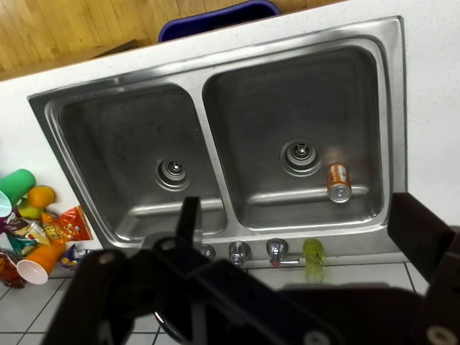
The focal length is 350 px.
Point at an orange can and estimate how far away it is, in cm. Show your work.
Position in the image: (339, 183)
Edge pixels: (339, 164), (339, 203)
Apparent span = 203 - 164 = 39 px
Real span ≈ 10.0 cm
Depth = focal length · real span / apparent span = 350 · 10.0 / 39 = 89.7 cm
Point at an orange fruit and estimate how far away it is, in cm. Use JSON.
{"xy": [41, 196], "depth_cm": 96.5}
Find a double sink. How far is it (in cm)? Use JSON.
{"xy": [210, 129], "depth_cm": 79.1}
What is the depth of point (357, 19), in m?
0.63
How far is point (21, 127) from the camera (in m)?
0.89
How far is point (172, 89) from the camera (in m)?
0.86
